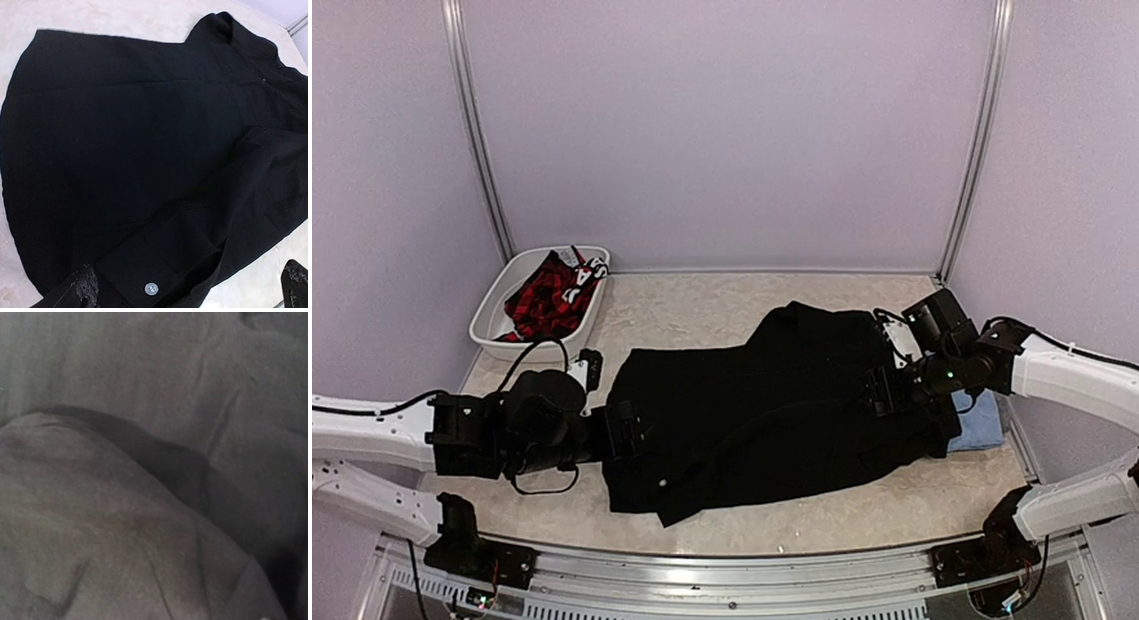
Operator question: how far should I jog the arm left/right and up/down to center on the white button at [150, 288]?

I'd say 33 millimeters left and 100 millimeters down.

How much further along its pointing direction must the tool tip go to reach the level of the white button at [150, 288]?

About 57 millimeters along the axis.

